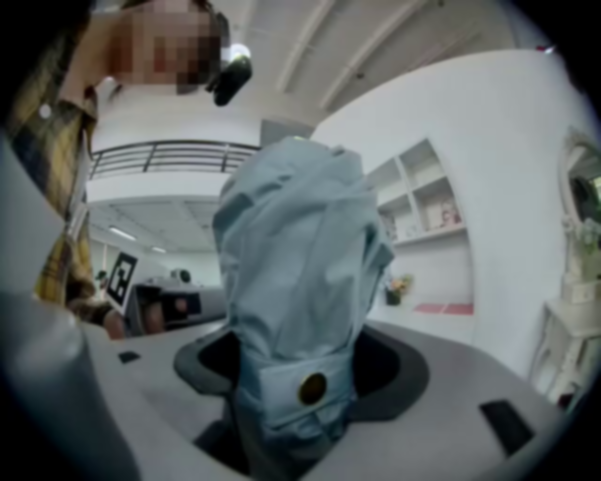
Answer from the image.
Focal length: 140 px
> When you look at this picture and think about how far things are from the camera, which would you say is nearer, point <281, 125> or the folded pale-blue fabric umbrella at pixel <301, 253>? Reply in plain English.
The folded pale-blue fabric umbrella at pixel <301, 253>, by the look of it.
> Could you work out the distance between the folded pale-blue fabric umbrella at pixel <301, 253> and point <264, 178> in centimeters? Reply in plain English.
About 4.3 centimetres, straight-line.
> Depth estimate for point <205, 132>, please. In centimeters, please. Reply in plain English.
It's about 213.3 centimetres away.
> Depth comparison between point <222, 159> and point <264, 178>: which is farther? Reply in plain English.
Point <222, 159>, by depth.
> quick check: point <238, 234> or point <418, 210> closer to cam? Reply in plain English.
Looks like point <238, 234>.
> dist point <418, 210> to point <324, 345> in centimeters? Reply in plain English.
Straight line: 109.1 centimetres.
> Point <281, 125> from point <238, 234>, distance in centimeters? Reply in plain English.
Approximately 477.6 centimetres.
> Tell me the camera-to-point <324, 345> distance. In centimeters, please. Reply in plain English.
The camera is 6.4 centimetres from point <324, 345>.
